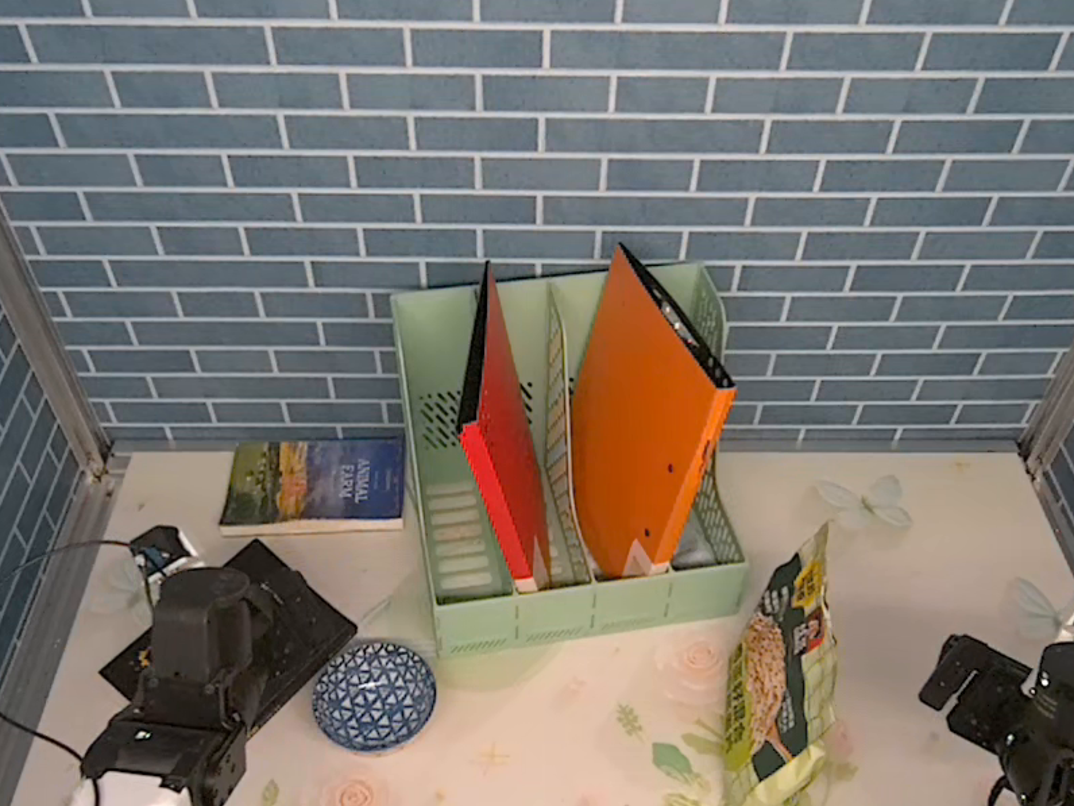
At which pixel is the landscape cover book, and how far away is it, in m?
(274, 486), 1.180 m
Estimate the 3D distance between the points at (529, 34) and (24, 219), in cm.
55.2
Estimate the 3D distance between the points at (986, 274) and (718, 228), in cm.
30.5
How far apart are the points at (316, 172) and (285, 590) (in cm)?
45.4
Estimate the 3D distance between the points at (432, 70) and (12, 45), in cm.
37.3
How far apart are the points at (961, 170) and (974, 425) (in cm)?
37.3
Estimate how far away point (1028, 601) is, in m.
1.099
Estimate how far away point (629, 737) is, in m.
0.986
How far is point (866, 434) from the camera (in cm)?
126.4
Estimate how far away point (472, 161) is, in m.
0.974
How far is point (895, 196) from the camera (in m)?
1.006
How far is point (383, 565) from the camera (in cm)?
112.0
